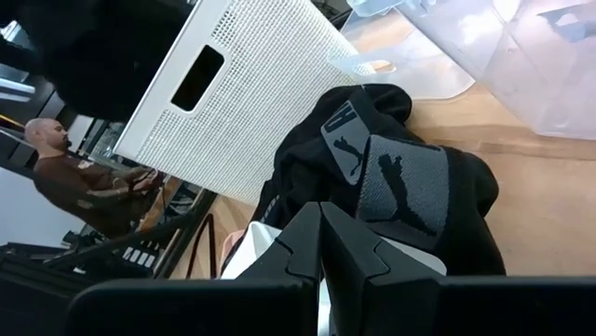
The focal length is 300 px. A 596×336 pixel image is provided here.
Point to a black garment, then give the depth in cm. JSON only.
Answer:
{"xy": [391, 177], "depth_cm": 10.9}

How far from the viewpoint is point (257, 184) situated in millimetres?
435

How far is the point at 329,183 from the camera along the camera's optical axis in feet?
0.716

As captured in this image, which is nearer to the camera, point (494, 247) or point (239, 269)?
point (494, 247)

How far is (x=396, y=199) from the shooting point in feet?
0.349

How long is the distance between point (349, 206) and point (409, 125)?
0.493ft

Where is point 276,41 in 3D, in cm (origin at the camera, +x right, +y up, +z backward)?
(-2.2, 13.7, -32.5)

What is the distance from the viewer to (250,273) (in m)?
0.060

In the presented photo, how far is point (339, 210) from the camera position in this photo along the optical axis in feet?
0.315

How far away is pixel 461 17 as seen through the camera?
120 millimetres

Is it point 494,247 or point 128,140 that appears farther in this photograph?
point 128,140

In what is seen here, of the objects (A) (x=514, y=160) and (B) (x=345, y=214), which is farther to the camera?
(A) (x=514, y=160)

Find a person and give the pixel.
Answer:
(84, 182)

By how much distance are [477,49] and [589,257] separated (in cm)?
11.2

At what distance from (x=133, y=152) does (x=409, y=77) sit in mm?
334

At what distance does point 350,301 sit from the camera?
0.223ft

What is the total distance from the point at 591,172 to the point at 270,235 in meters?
0.200

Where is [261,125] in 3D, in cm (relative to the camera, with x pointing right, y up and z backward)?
(-4.5, 5.4, -38.1)

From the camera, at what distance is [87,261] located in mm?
658
